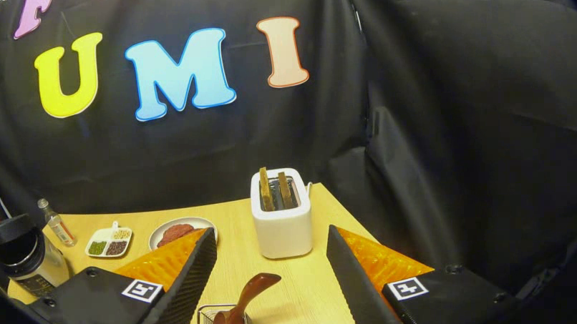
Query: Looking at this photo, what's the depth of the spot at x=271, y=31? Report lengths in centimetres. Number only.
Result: 72
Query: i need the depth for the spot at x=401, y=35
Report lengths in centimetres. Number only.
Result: 66
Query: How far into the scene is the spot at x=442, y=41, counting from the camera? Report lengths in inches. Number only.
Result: 20
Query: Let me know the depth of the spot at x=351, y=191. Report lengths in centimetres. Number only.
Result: 97
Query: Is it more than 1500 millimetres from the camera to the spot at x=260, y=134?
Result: no
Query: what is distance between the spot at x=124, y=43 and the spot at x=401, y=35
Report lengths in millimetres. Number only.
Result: 999
